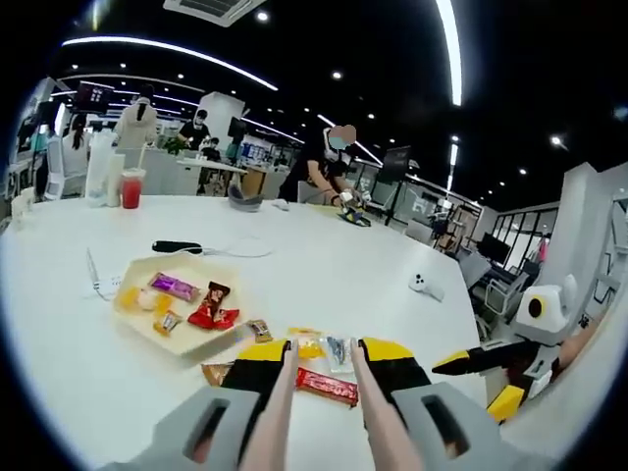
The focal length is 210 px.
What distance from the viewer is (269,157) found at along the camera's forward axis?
17.482 ft

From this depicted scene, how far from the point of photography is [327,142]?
58.90 inches

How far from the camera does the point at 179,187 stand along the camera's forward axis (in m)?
2.108

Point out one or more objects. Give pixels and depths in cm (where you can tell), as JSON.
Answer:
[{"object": "white counter", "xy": [324, 265], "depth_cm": 57.3}, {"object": "snack tray", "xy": [147, 312]}]

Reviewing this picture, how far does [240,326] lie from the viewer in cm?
23.4

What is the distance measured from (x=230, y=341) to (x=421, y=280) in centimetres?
57.8

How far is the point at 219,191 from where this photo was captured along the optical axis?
3840 millimetres

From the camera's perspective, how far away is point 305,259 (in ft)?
1.879

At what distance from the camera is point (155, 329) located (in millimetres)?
184

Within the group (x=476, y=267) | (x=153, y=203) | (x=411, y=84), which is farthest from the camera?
(x=411, y=84)

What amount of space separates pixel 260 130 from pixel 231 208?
566.2cm

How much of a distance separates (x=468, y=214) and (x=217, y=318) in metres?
6.647

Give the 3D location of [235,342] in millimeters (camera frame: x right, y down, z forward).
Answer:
(-112, 133, 237)

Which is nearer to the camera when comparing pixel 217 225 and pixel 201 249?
pixel 201 249

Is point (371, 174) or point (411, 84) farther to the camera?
point (371, 174)

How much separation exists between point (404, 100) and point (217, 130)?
14.389 feet

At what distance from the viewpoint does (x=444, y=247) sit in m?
4.710

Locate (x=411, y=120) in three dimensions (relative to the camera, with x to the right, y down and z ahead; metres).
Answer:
(1.894, -2.550, 3.439)
